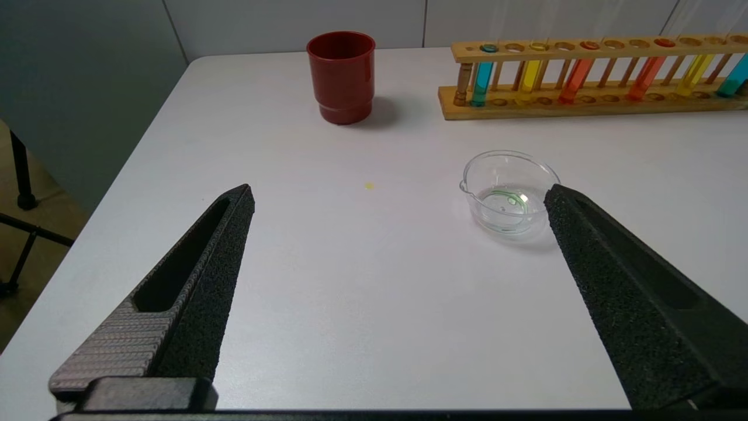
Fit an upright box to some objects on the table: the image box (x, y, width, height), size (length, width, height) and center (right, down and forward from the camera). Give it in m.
clear glass bowl: [459, 150, 101, 84]; [0.112, 0.082, 0.035]; [0.134, -0.026, 0.374] m

